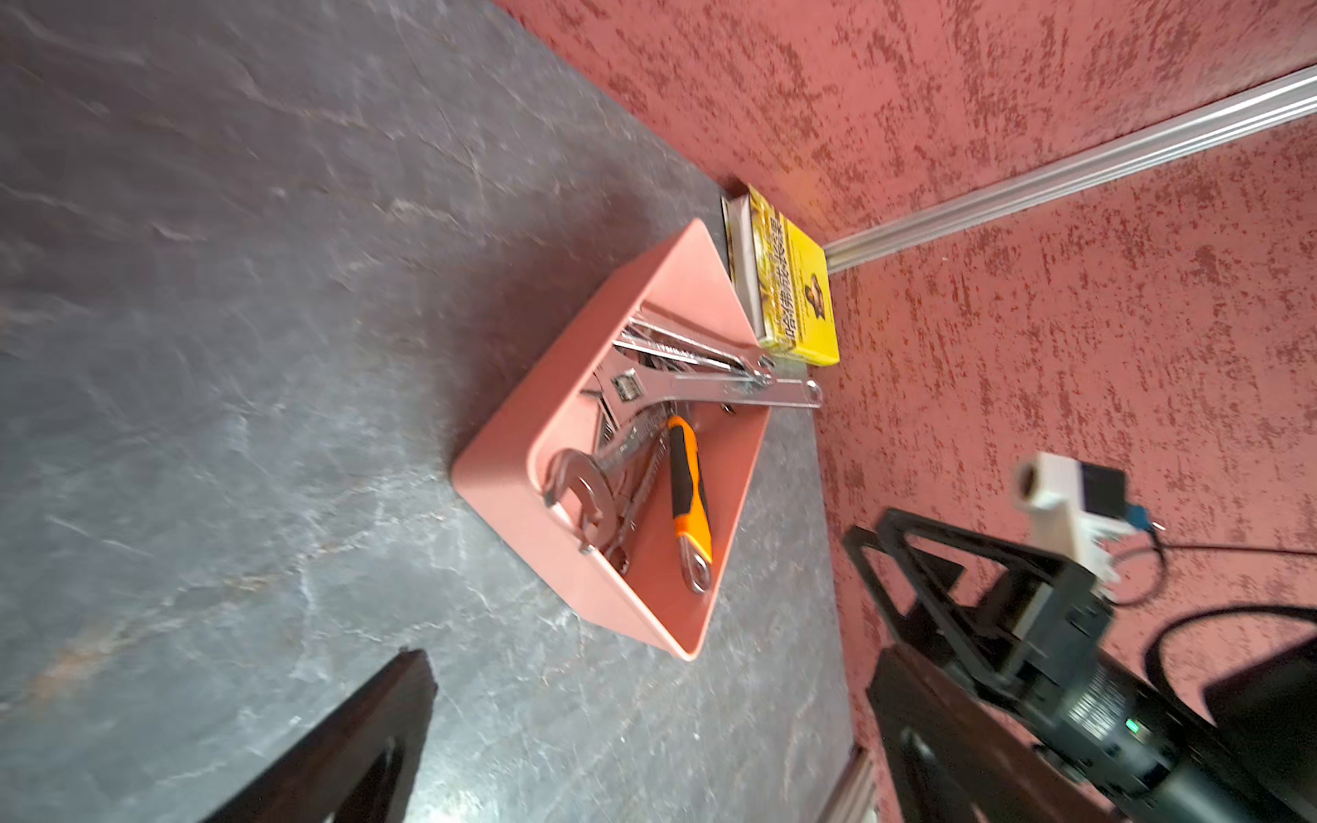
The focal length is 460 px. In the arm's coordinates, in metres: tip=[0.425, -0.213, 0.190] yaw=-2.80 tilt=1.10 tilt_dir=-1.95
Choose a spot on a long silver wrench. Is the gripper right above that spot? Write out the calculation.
Long silver wrench: at (712, 388)
Going straight down, the gripper lands at: (329, 603)
Error right in the picture ≈ 0.222 m
Error up in the picture ≈ 0.134 m
Picture right, in the arm's axes = (cos(yaw), sin(yaw)) = (cos(-2.80), sin(-2.80)) = (-0.942, -0.335)
Picture up, in the arm's axes = (-sin(yaw), cos(yaw)) = (0.335, -0.942)
Move = error right × picture right + error up × picture up = 0.222 × (-0.942, -0.335) + 0.134 × (0.335, -0.942) = (-0.164, -0.201) m
New position = tip + move = (0.425, -0.213) + (-0.164, -0.201) = (0.261, -0.414) m
Distance to move = √((-0.164)² + (-0.201)²) = 0.259 m
Lined up (within 0.02 m)? 0.259 ≥ 0.02, so no
